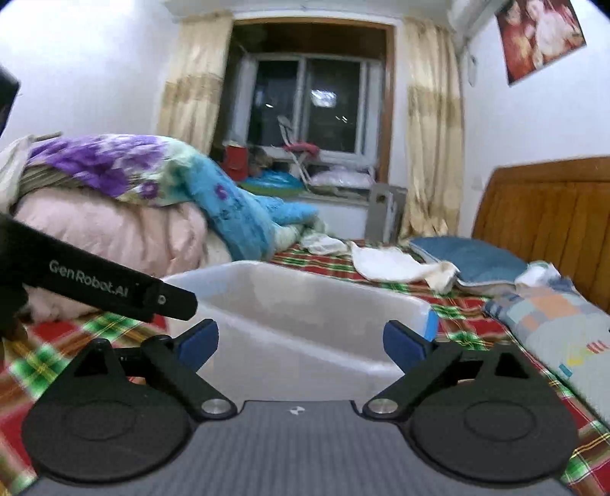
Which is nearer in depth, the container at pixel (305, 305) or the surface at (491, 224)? the container at pixel (305, 305)
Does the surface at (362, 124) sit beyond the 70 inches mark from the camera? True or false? true
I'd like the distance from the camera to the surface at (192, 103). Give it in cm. 189.5 centimetres
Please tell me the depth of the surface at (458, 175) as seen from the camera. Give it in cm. 182.2 centimetres
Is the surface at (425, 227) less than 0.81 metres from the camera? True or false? false
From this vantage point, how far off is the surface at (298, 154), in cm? 246.1 centimetres
